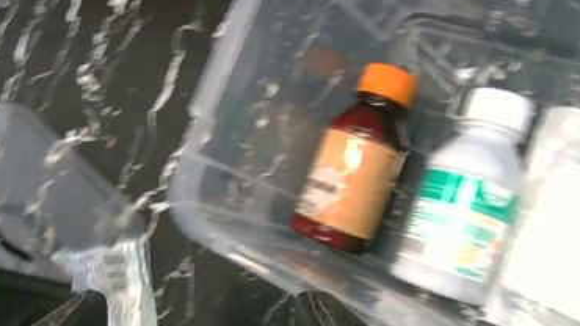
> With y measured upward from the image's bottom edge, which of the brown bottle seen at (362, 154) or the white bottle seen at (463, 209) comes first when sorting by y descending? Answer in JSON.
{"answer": "the brown bottle"}
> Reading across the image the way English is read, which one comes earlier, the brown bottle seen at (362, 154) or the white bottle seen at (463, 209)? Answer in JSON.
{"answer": "the brown bottle"}
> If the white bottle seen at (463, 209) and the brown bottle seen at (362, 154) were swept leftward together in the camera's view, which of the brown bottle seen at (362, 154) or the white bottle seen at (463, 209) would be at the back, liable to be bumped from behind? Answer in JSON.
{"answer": "the white bottle"}
